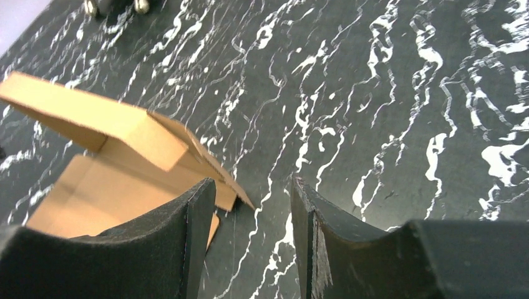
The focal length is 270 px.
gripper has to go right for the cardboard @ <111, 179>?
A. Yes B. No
B.
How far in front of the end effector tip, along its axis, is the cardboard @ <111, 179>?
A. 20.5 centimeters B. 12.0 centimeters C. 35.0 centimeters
B.
